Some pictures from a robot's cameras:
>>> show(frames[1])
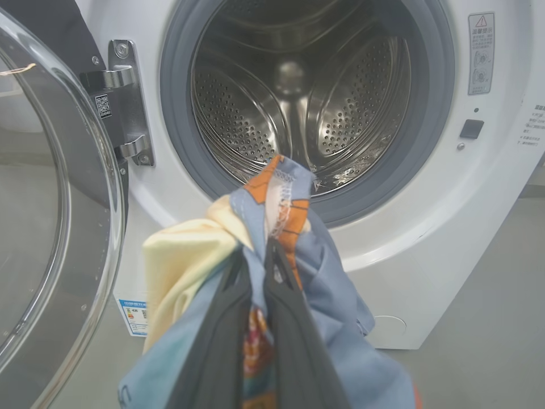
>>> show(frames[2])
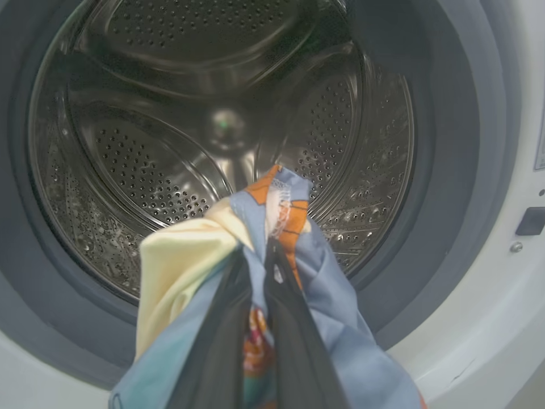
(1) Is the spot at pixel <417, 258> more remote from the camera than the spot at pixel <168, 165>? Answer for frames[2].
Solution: No
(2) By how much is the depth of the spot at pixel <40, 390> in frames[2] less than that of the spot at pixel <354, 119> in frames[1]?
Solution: 44.2 cm
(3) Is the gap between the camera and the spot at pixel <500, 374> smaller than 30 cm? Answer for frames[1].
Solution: No
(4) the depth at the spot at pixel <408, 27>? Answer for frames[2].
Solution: Roughly 14.4 cm
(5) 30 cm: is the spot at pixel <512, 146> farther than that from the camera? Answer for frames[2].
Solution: No
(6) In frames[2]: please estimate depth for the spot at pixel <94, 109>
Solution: Roughly 38.1 cm
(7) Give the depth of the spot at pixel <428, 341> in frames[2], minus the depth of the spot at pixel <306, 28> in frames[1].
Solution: -30.2 cm
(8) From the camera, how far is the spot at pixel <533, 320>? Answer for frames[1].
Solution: Roughly 66.5 cm
